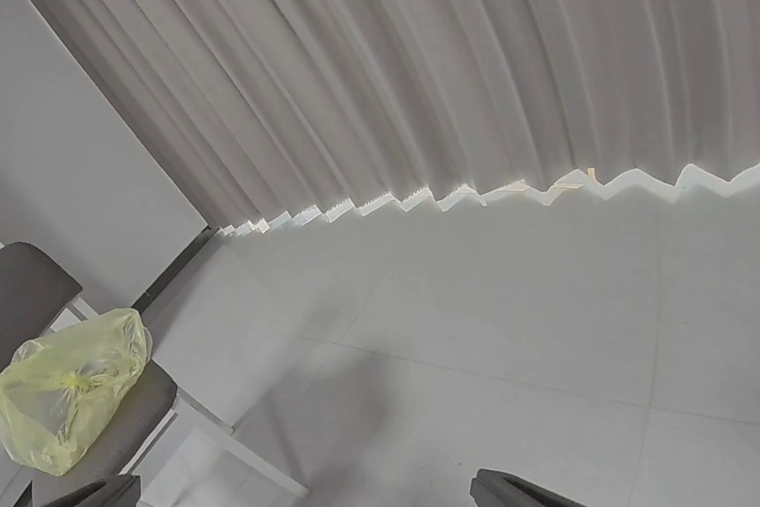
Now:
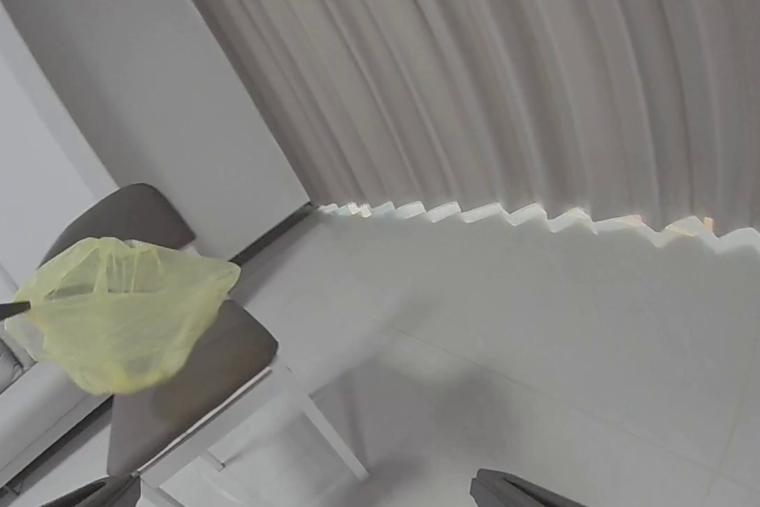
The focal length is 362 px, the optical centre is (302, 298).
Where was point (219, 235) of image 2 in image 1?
[118, 278]
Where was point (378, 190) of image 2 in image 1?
[272, 203]
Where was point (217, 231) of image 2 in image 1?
[116, 274]
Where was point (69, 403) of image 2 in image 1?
[7, 478]
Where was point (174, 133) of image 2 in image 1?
[59, 179]
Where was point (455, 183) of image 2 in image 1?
[346, 182]
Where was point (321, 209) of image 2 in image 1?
[220, 232]
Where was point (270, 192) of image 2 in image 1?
[167, 225]
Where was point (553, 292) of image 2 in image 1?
[453, 270]
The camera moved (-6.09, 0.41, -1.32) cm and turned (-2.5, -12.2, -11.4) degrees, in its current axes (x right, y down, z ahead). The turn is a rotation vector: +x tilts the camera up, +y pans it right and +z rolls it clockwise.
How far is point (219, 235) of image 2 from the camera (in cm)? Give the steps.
In image 1: (118, 278)
Lens distortion: too large to triangulate
Estimated depth ≈ 246.7 cm
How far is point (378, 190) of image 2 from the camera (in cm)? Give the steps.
In image 1: (272, 203)
Lens distortion: small
Corrected for the turn = (272, 203) rotated by (2.5, 12.2, 11.4) degrees = (371, 188)
Parallax in x = 371 - 378 = -7 px, too small to triangulate
Estimated depth ≈ 194.7 cm
